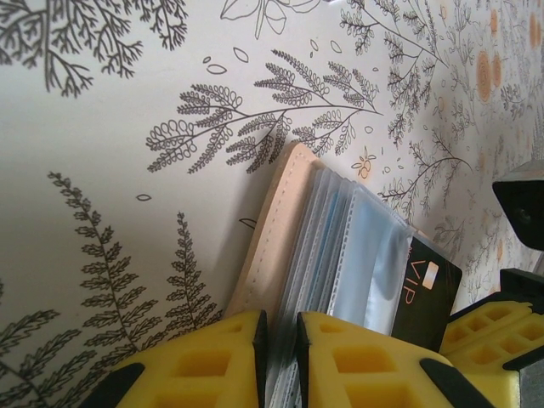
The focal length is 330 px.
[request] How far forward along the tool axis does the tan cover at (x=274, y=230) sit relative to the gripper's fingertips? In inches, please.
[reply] roughly 0.7 inches
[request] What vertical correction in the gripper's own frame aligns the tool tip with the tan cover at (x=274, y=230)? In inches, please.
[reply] up: 0.8 inches
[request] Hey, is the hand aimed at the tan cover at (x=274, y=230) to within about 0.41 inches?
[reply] no
